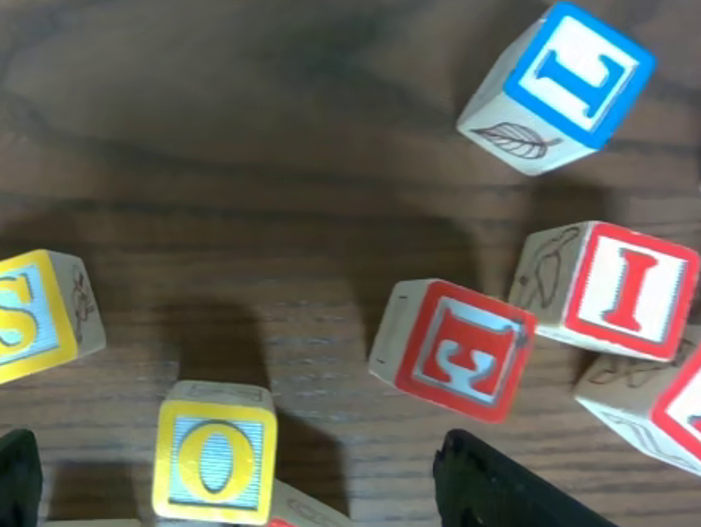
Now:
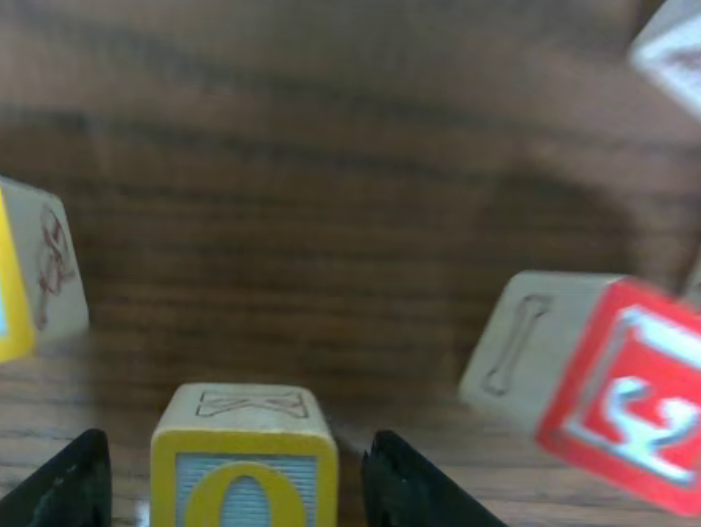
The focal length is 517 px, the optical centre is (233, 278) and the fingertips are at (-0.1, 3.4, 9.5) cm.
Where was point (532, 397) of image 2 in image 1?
[394, 360]
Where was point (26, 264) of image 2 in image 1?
[67, 302]
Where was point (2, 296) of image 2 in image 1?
[54, 323]
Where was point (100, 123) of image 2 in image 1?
[104, 204]
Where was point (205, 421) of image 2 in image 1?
[194, 398]
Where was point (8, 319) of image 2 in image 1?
[59, 337]
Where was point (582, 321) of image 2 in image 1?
[418, 307]
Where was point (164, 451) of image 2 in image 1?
[167, 414]
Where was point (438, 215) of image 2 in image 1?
[343, 247]
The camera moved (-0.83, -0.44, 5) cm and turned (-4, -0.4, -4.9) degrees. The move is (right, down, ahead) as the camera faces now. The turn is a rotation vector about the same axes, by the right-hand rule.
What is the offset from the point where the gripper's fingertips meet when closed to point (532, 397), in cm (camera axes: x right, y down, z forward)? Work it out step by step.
Same point in image 1: (394, 360)
Lens distortion: small
Corrected for the turn = (394, 360) rotated by (4, 0.4, 4.9) degrees = (390, 337)
Shift in x = 390 - 532 = -142 px
Pixels from centre = 390 - 233 = 157 px
Depth = (focal length * move right - pixels from centre * move ahead) / shift = (517 * (-0.83) - 157 * 5) / (-142) = (-429.11 - 785) / (-142) = -1214.11 / (-142) = 8.6 cm
Right of the camera = (x - centre x) * depth / focal length = (532 - 233) * 8.6 / 517 = 5.0 cm
Down from the camera = (y - centre y) * depth / focal length = (397 - 278) * 8.6 / 517 = 2.0 cm
From the fingertips = (right, down, depth) - fingertips = (5.0, 2.0, 8.6) - (-0.1, 3.4, 9.5) = (5.1, -1.4, -0.9) cm
Is that point where the fingertips would close? no
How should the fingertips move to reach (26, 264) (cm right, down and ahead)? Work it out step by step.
Same point in image 1: (67, 302)
Lens distortion: small
Corrected for the turn = (67, 302) rotated by (4, 0.4, 4.9) degrees = (71, 252)
Shift in x = 71 - 26 = 45 px
Pixels from centre = 71 - 233 = -162 px
Depth = (focal length * move right - pixels from centre * move ahead) / shift = (517 * (-0.83) - (-162) * 5) / 45 = (-429.11 - (-810)) / 45 = 380.89 / 45 = 8.5 cm
Right of the camera = (x - centre x) * depth / focal length = (26 - 233) * 8.5 / 517 = -3.4 cm
Down from the camera = (y - centre y) * depth / focal length = (264 - 278) * 8.5 / 517 = -0.2 cm
From the fingertips = (right, down, depth) - fingertips = (-3.4, -0.2, 8.5) - (-0.1, 3.4, 9.5) = (-3.3, -3.6, -1.0) cm
Is that point where the fingertips would close? no
